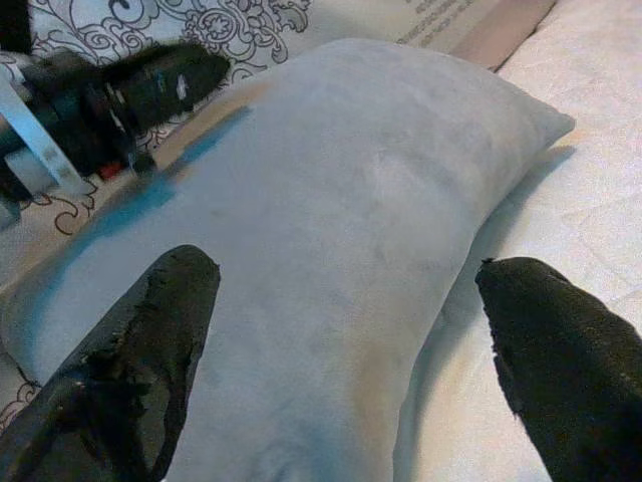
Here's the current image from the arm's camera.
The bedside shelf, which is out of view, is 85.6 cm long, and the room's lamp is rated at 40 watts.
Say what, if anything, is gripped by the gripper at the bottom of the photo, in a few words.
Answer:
Nothing, it's open
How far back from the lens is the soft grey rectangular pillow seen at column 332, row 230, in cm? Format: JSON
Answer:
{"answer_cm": 20.9}
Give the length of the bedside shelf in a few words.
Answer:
85.6 cm
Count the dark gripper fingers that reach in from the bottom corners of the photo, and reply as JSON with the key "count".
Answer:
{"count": 2}
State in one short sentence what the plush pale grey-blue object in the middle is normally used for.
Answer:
It is normally used to rest your head on.
